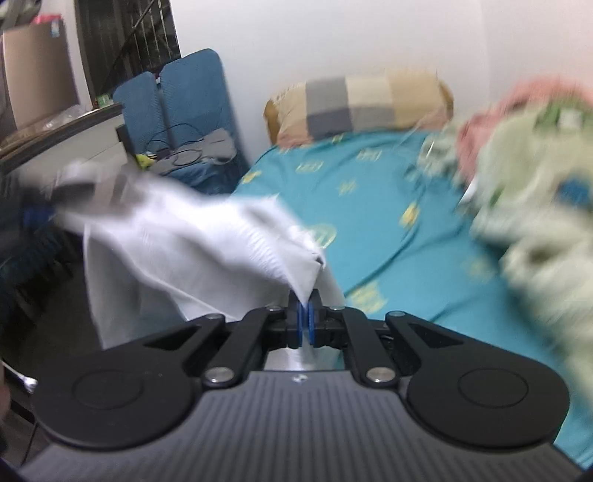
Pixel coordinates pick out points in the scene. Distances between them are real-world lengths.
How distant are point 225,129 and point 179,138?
267mm

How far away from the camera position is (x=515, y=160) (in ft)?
1.012

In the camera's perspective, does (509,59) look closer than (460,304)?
No

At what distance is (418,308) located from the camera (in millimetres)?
321

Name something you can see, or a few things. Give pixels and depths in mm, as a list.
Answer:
- teal bed (388, 208): 535 mm

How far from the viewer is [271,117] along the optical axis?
3.736ft

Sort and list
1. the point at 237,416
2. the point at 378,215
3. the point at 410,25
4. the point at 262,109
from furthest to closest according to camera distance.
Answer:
1. the point at 262,109
2. the point at 410,25
3. the point at 378,215
4. the point at 237,416

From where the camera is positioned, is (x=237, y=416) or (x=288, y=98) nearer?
(x=237, y=416)

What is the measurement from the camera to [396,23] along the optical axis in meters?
0.928

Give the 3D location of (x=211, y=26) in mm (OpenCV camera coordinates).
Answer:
(-453, -1021, 1043)

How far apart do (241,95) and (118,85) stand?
3.140 feet

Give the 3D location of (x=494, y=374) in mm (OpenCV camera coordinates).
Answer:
(47, 35, 48)

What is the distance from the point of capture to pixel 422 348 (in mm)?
64

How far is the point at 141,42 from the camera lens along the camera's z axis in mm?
1173

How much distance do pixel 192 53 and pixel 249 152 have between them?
63.1cm

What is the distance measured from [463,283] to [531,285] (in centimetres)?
13.9

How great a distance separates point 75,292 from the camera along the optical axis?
1.176 metres

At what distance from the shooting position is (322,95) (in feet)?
3.267
